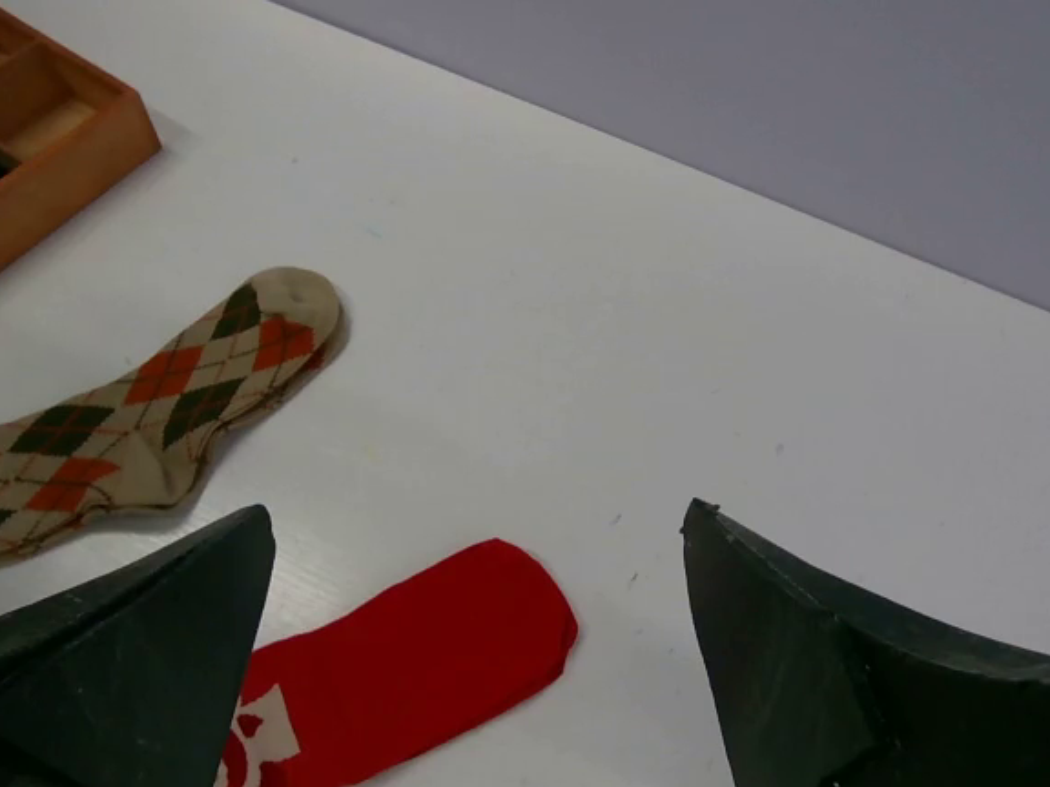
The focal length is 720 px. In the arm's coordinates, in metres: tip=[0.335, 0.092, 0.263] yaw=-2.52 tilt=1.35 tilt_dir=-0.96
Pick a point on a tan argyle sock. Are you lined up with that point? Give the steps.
Tan argyle sock: at (126, 445)
Going straight down, the gripper lands at: (460, 686)
Error right in the picture: about -0.196 m
Error up in the picture: about 0.125 m
Picture right, in the arm's axes = (cos(yaw), sin(yaw)) = (cos(-2.52), sin(-2.52)) = (-0.813, -0.582)
Picture up, in the arm's axes = (-sin(yaw), cos(yaw)) = (0.582, -0.813)
Move = error right * picture right + error up * picture up = -0.196 * (-0.813, -0.582) + 0.125 * (0.582, -0.813) = (0.232, 0.012) m
Goal = tip + move = (0.335, 0.092) + (0.232, 0.012) = (0.567, 0.104) m
Distance to move = sqrt(0.232^2 + 0.012^2) = 0.232 m
Lined up (within 0.02 m)? 0.232 >= 0.02, so no
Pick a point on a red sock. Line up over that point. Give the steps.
Red sock: at (345, 700)
Going straight down, the gripper lands at: (460, 686)
Error right in the picture: about -0.058 m
Error up in the picture: about -0.009 m
Picture right, in the arm's axes = (cos(yaw), sin(yaw)) = (cos(-2.52), sin(-2.52)) = (-0.813, -0.582)
Picture up, in the arm's axes = (-sin(yaw), cos(yaw)) = (0.582, -0.813)
Move = error right * picture right + error up * picture up = -0.058 * (-0.813, -0.582) + (-0.009) * (0.582, -0.813) = (0.042, 0.041) m
Goal = tip + move = (0.335, 0.092) + (0.042, 0.041) = (0.377, 0.133) m
Distance to move = sqrt(0.042^2 + 0.041^2) = 0.059 m
Lined up to begin with (within 0.02 m)? 0.059 >= 0.02, so no
